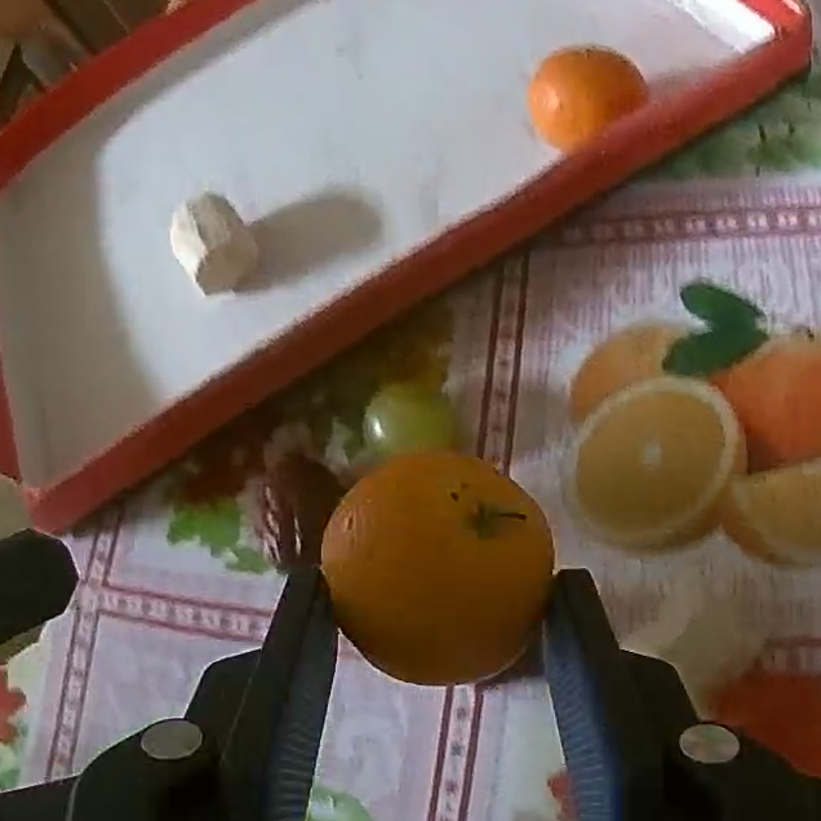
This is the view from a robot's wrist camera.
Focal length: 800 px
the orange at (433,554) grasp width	3.3 cm
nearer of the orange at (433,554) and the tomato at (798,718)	the orange
